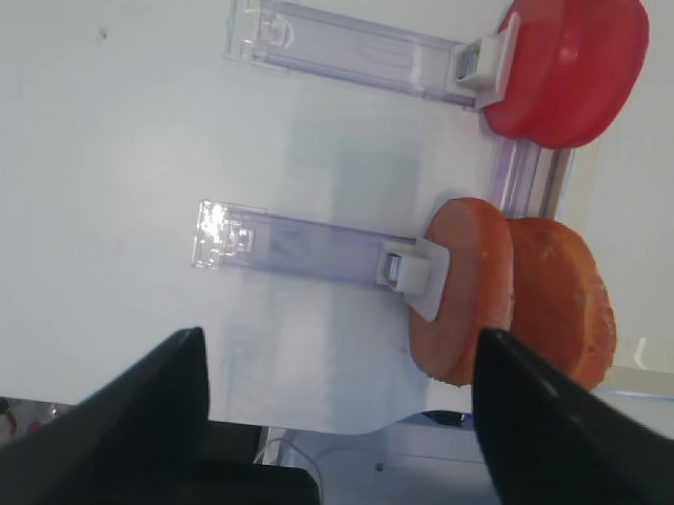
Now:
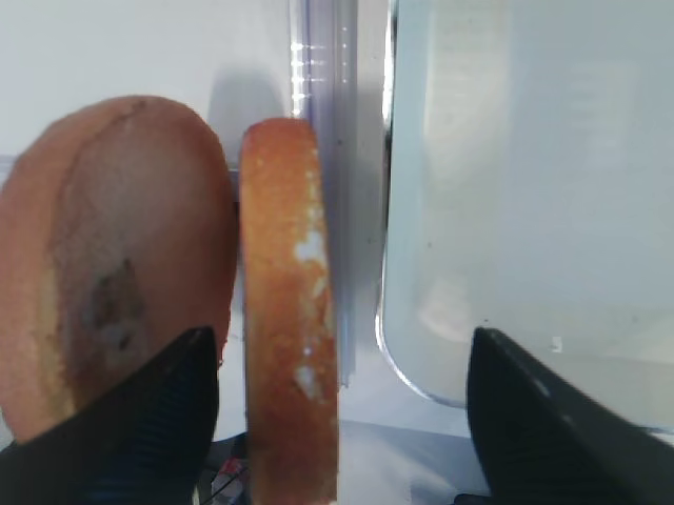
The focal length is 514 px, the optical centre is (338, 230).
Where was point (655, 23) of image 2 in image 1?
[642, 198]
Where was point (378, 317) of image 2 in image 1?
hidden
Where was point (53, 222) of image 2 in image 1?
[513, 248]
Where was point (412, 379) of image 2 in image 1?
hidden
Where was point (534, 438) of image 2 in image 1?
on the gripper
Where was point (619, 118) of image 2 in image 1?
[625, 238]
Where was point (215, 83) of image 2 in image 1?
[439, 192]
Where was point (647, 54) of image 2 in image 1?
[638, 211]
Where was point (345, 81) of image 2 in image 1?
[509, 202]
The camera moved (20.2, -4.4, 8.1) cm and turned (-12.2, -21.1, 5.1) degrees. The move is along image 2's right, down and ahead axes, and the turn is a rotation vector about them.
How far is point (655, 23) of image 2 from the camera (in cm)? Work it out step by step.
In image 1: (642, 198)
Lens distortion: small
Without the rotation = (642, 198) rotated by (12.2, 21.1, -5.1) degrees = (1008, -4)
Disparity in x = 1008 - 655 = 353 px
Pixels from centre = 1008 - 338 = 670 px
Depth = (focal length * move right - pixels from centre * move ahead) / disparity = (514 * 20.2 - 670 * 8.1) / 353 = (10382.8 - 5427) / 353 = 4955.8 / 353 = 14.0 cm
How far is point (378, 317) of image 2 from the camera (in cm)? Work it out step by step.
In image 1: hidden, so can't triangulate
Estimated depth ≈ 19.4 cm
